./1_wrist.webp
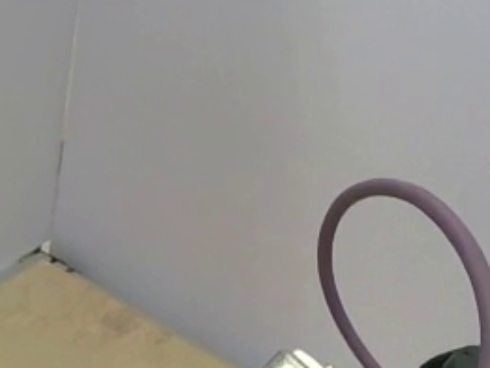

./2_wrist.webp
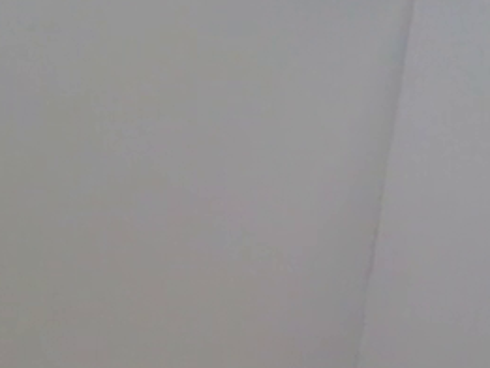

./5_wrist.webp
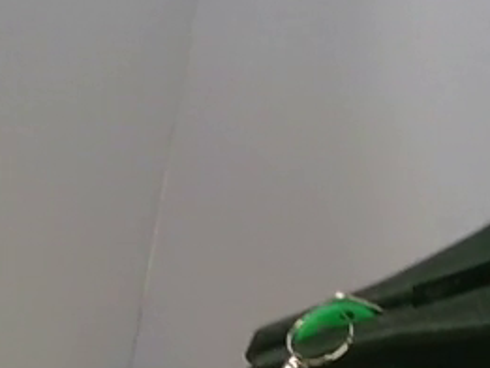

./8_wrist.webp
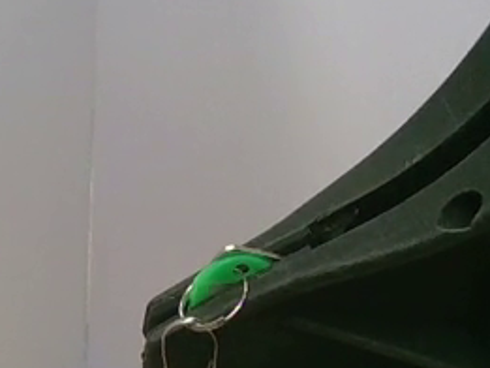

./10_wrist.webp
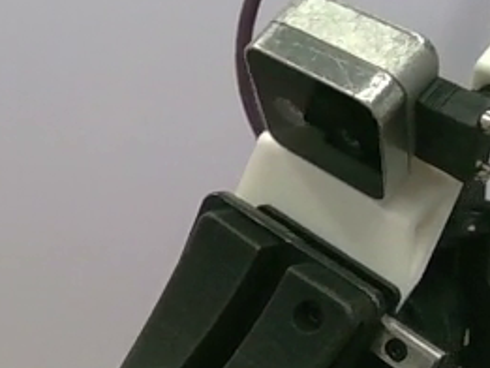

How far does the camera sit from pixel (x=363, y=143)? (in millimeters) Approx. 180 millimetres.
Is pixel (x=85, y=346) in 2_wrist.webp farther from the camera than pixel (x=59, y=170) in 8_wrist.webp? No.
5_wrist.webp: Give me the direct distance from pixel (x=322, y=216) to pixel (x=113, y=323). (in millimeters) Approx. 322 millimetres.
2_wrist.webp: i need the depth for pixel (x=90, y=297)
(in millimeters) Approx. 697 millimetres.
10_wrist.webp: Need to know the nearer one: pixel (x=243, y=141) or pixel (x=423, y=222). Pixel (x=423, y=222).
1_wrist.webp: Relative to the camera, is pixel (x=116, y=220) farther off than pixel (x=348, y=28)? Yes.
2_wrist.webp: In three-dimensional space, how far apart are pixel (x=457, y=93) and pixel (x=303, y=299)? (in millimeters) Approx. 308 millimetres.
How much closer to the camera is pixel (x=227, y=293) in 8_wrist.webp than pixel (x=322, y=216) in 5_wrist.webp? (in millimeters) 650 millimetres.
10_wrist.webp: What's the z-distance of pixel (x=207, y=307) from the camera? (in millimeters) Approx. 188 millimetres.
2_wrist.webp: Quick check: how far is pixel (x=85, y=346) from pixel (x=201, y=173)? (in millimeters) Approx. 219 millimetres.
